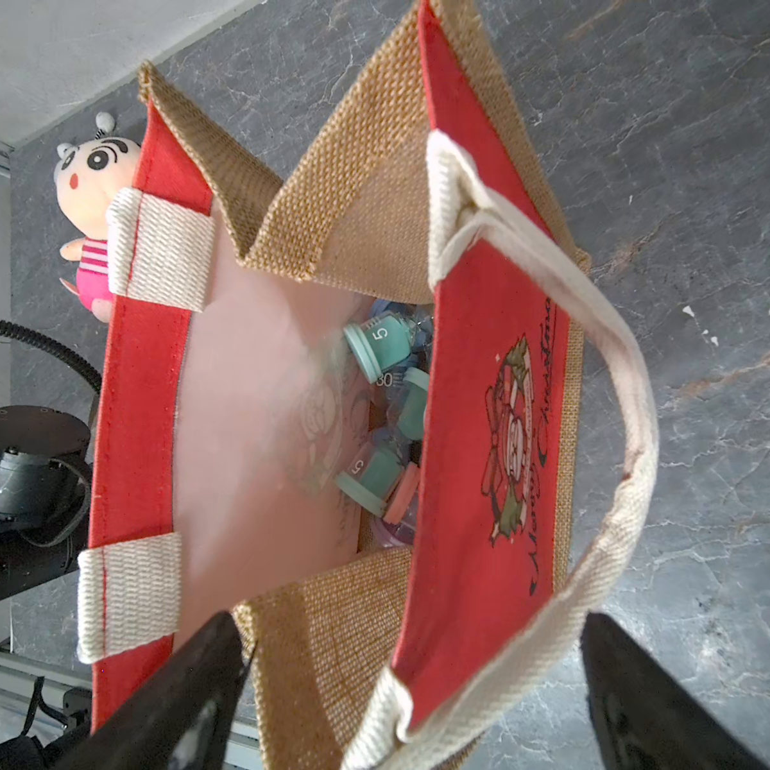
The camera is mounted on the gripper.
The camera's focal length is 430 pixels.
Relative to the gripper's fingertips, the canvas bag at (385, 178) is positioned 14 mm left, 81 mm up and 106 mm forward.
Only counting the approach direction, the white woven handle at (470, 212) is forward of the fingertip plane by 55 mm.
Compared with the fingertips, the white woven handle at (470, 212) sits off to the side by 12 mm right.
In the gripper's camera frame, the direction toward the white woven handle at (470, 212) is up.
